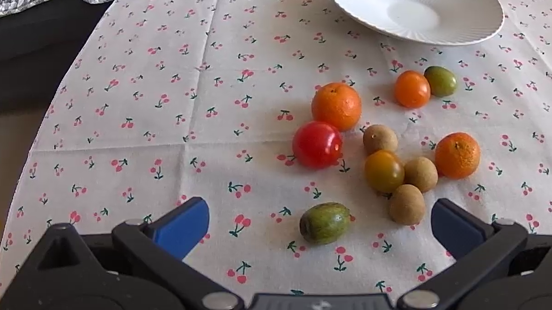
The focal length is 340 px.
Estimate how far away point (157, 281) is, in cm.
6.7
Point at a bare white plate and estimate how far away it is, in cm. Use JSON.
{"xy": [416, 5], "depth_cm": 41.2}
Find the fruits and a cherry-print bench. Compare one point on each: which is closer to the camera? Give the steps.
Fruits: at (384, 143), depth ≈ 25.8 cm
Cherry-print bench: at (151, 88), depth ≈ 32.2 cm
Comparison: 25.8 < 32.2
Answer: fruits
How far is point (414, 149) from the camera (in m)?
0.275
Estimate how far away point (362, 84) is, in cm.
32.5
